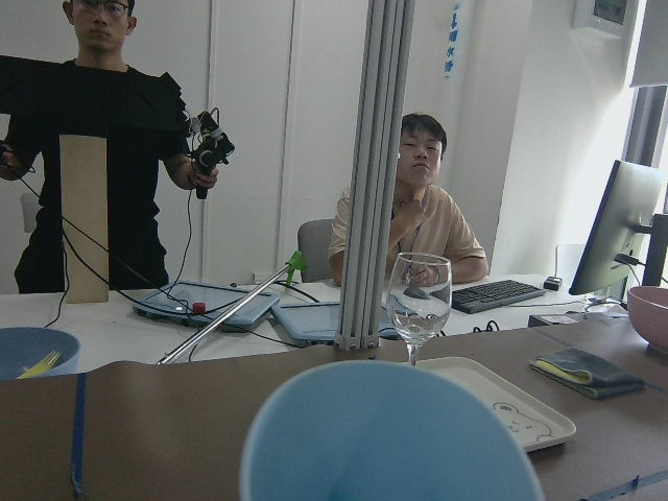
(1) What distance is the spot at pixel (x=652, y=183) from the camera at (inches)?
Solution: It's roughly 49.5 in from the lens.
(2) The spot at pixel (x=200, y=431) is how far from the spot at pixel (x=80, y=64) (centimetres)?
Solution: About 143.3 cm, straight-line.
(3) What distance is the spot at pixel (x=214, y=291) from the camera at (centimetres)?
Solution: Somewhere near 123.6 cm.
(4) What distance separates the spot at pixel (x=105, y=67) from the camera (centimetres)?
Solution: 153.7 cm or so.
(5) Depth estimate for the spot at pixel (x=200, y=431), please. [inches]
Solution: Close to 20.8 in.
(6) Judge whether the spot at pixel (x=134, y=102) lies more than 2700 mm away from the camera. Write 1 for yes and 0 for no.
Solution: 0
